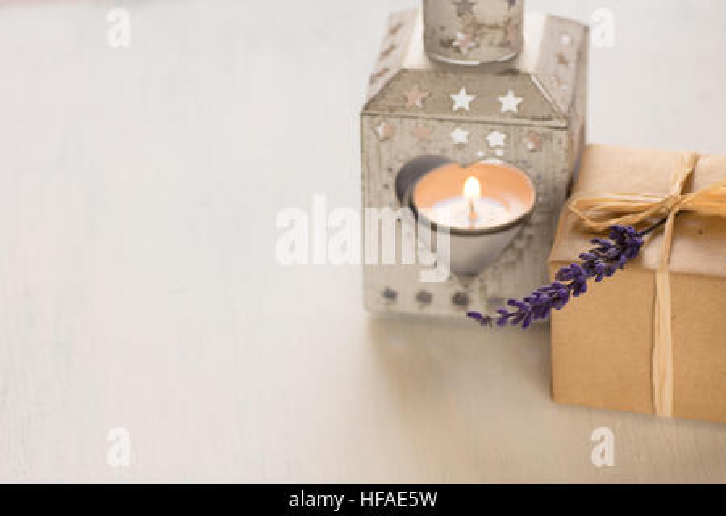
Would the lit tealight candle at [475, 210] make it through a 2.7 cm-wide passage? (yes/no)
no
